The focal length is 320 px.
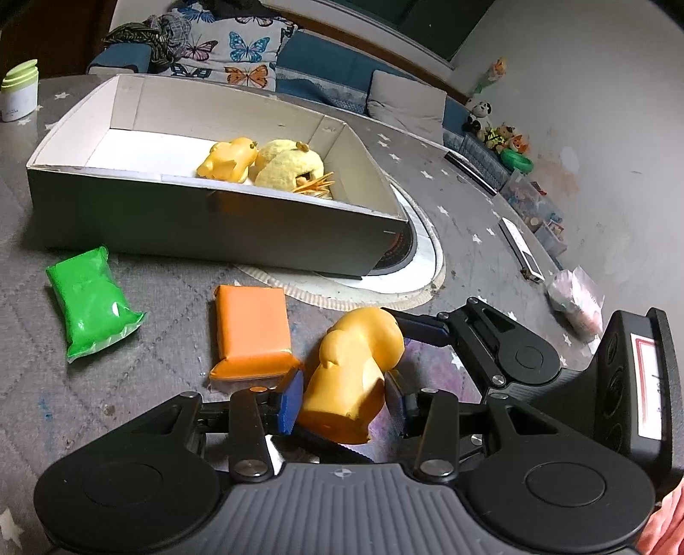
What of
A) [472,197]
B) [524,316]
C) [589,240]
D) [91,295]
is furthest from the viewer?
[589,240]

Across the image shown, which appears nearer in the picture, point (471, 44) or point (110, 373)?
point (110, 373)

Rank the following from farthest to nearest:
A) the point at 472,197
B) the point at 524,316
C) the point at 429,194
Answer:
the point at 472,197
the point at 429,194
the point at 524,316

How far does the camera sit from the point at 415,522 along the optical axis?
0.147ft

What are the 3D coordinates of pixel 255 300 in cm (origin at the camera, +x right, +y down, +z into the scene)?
(-5.6, 0.0, 19.3)

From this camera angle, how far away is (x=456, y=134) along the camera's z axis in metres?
2.206

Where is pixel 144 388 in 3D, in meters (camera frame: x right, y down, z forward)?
(-0.113, 0.050, 0.148)

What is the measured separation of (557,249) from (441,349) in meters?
1.978

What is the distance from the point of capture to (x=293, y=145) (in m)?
0.273

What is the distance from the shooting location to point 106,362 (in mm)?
144

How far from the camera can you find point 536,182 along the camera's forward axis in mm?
1837

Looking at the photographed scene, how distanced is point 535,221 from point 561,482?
2.155 meters

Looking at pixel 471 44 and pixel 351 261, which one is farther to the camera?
pixel 471 44

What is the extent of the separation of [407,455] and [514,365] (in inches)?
3.74

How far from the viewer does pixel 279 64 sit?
55.80 inches

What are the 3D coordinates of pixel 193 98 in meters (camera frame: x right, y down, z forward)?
(-0.160, -0.213, 0.258)

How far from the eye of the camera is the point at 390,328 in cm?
18.7

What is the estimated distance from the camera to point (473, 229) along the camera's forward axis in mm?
493

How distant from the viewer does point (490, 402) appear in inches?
3.51

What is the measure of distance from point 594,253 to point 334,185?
6.951ft

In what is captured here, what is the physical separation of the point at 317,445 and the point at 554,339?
0.423 m

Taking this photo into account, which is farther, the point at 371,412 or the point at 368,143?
the point at 368,143

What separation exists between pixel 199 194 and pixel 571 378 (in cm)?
24.0
